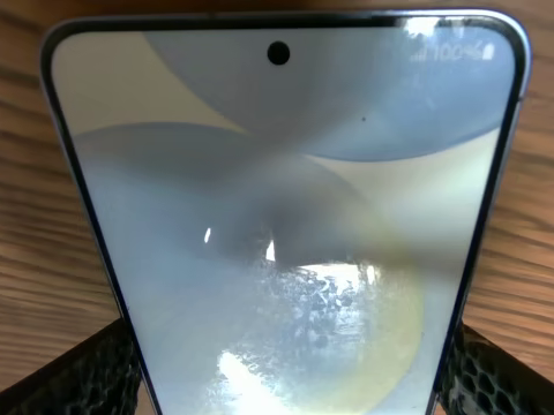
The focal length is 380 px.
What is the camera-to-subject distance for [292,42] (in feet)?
0.18

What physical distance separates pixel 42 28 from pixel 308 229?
0.06 meters

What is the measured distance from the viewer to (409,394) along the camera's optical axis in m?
0.09

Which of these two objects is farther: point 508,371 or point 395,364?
point 395,364

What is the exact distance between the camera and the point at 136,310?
8.2 cm

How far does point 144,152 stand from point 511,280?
0.296 ft

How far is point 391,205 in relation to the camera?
0.07 m

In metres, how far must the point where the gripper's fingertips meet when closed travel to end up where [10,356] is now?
0.08

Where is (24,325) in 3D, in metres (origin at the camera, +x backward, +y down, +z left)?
(-0.103, 0.031, 0.067)

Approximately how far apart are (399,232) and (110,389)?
0.07m

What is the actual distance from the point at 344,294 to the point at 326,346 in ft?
0.05

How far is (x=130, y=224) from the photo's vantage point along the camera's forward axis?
2.78 inches

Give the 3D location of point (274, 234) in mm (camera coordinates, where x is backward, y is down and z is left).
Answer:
(-70, 5, 0)

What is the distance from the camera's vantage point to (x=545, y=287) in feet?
0.30

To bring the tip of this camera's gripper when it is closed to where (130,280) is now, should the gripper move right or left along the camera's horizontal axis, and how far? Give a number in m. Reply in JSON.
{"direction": "left", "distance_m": 0.034}

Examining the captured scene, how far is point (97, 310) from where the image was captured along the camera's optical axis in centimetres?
9.9

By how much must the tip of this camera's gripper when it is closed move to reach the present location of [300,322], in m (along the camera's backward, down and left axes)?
(0.015, -0.009, 0.000)

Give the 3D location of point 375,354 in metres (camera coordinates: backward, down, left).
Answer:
(-0.084, 0.034, -0.023)

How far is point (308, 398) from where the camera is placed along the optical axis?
0.309 ft

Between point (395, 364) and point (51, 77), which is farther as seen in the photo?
point (395, 364)

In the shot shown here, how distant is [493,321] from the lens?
9.9 cm

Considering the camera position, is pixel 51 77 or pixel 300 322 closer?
pixel 51 77

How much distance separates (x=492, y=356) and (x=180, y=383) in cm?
7.1

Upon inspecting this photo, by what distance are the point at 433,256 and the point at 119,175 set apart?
59mm
